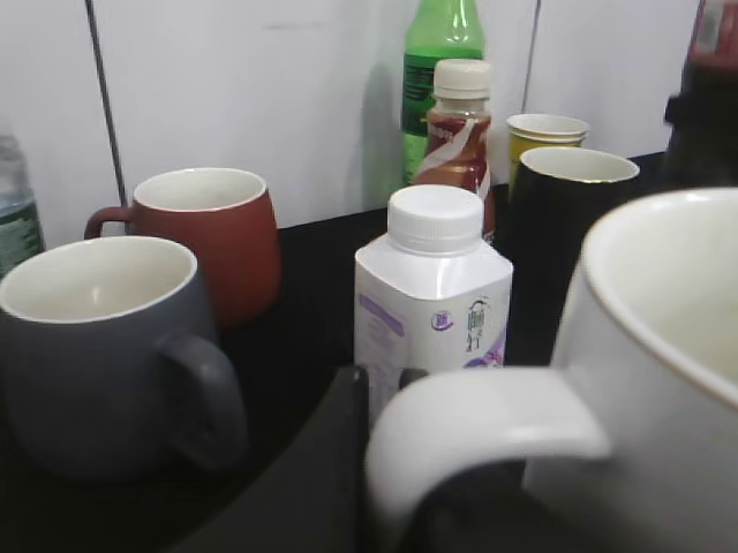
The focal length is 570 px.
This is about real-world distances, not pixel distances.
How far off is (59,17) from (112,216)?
0.422 feet

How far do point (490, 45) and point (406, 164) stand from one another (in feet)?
0.57

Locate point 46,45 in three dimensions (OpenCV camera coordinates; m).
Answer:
(-0.199, -0.131, 0.352)

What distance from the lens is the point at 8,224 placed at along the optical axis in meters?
0.31

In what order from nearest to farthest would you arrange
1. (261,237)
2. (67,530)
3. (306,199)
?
(67,530), (261,237), (306,199)

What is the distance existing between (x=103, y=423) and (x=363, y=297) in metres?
0.11

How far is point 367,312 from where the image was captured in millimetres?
240

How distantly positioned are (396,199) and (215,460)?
0.414ft

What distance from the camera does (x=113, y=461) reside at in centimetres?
22.9

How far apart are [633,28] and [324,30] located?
36.9cm

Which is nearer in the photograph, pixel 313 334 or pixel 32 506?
pixel 32 506

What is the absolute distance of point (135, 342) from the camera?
21.5cm

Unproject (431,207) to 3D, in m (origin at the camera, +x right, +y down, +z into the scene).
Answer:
(0.025, -0.020, 0.226)

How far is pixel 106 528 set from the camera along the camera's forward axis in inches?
8.68

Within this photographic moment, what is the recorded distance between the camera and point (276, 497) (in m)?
0.07

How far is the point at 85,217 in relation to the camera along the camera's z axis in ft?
1.32

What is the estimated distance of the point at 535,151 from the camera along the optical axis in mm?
422

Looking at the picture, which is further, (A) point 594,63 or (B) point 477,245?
(A) point 594,63

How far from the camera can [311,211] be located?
490 mm

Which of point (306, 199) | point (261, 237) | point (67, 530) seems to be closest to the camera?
point (67, 530)

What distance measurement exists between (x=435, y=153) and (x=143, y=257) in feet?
0.54

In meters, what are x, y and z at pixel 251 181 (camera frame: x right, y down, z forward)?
(-0.073, -0.047, 0.353)

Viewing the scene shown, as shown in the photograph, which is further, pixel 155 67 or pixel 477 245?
pixel 155 67
